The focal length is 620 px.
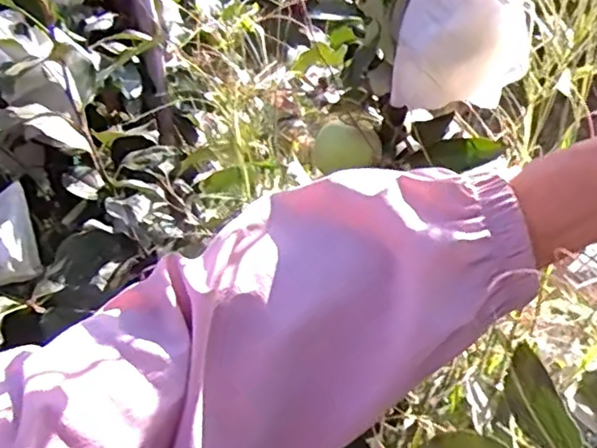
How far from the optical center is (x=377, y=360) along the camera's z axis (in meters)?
0.285

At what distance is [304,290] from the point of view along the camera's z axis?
287mm

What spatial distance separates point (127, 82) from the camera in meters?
0.844

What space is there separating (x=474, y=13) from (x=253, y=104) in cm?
58.1

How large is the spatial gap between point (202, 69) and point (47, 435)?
799 millimetres

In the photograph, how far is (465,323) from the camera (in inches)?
11.04

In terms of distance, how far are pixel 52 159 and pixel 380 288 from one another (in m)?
0.952

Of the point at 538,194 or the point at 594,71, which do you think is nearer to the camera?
the point at 538,194

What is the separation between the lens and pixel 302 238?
0.296m

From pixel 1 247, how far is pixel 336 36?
0.470m

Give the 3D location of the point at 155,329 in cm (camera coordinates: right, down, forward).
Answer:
(-6.4, 4.7, 27.8)

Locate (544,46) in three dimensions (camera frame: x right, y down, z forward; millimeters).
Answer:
(208, -150, 528)

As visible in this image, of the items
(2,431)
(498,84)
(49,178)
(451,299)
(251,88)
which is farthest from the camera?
(49,178)

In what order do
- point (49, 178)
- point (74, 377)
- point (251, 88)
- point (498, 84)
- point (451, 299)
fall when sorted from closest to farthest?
point (74, 377)
point (451, 299)
point (498, 84)
point (251, 88)
point (49, 178)

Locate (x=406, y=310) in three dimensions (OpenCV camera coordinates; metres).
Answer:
(0.048, 0.038, 0.277)

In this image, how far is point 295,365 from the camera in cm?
28.6

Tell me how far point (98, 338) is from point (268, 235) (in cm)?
9.4

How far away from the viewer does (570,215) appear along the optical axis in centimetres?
28.9

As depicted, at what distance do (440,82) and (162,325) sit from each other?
0.324 metres

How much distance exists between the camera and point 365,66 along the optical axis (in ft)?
1.676

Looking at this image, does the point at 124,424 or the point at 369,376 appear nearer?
the point at 124,424

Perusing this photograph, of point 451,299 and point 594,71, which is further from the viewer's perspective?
point 594,71

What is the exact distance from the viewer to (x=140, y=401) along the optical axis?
0.254m
